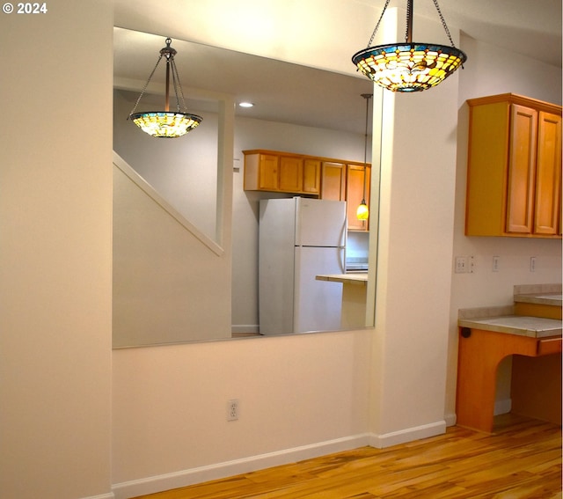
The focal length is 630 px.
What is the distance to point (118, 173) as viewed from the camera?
294 cm

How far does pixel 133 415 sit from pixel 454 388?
235cm

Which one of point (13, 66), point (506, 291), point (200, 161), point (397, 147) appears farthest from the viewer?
point (506, 291)

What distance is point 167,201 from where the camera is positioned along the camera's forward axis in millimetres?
3092

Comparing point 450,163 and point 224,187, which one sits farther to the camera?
point 450,163

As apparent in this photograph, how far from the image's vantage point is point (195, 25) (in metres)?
3.14

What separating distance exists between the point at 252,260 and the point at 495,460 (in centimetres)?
189

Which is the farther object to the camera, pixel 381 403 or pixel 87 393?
pixel 381 403

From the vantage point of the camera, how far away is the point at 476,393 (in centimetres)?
429

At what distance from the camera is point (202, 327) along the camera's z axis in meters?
3.22

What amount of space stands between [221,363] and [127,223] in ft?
2.92

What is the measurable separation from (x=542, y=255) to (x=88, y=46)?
12.4 ft

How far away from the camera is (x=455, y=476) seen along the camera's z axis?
348 centimetres

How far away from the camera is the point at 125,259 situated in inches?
117

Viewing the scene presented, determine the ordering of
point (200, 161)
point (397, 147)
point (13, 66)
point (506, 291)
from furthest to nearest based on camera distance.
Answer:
point (506, 291)
point (397, 147)
point (200, 161)
point (13, 66)

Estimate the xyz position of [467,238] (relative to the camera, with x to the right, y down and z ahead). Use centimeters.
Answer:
(130, -7, 441)

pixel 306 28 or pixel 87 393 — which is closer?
pixel 87 393

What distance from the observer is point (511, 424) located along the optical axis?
450 centimetres

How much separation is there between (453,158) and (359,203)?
785 millimetres

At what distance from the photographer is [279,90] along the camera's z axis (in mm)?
3471

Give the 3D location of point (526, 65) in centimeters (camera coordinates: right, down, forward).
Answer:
(184, -138, 474)

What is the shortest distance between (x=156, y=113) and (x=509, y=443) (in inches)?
119

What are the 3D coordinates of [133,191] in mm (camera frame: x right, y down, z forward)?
(-704, -276, 3000)
